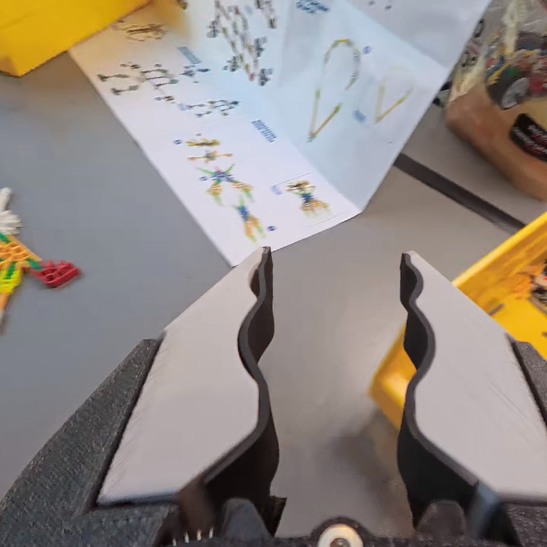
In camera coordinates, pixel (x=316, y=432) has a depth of twenty-six centimetres.
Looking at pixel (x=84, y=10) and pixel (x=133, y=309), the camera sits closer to pixel (x=133, y=309).
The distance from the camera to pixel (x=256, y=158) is forty-five centimetres.
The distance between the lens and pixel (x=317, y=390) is twenty-eight centimetres.
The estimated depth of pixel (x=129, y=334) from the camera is thirty centimetres.
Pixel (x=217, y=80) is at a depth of fifty-four centimetres.
